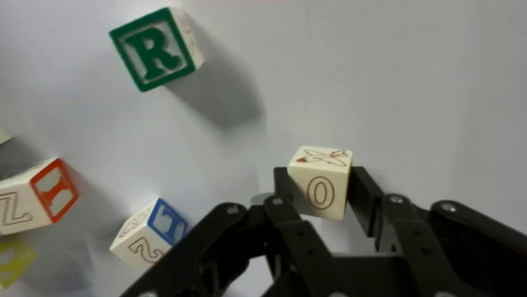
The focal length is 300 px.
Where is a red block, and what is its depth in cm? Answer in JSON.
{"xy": [38, 197], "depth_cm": 16.6}
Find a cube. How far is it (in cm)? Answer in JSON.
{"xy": [322, 197], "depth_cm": 16.2}
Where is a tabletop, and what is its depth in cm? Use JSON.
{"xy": [411, 103], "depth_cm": 19.4}
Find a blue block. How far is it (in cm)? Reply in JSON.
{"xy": [147, 233], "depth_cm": 18.3}
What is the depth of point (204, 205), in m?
0.216
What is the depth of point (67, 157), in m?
0.194
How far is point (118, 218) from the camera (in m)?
0.214
